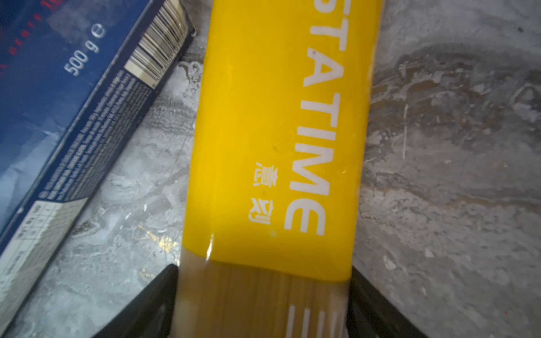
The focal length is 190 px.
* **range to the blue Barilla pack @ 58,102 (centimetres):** 8.0
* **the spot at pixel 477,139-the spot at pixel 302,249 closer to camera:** spot at pixel 302,249
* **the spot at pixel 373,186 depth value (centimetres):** 9.9
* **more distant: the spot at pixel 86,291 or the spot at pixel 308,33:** spot at pixel 86,291
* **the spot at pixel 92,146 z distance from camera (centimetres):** 9.2
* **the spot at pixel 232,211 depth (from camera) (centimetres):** 7.1
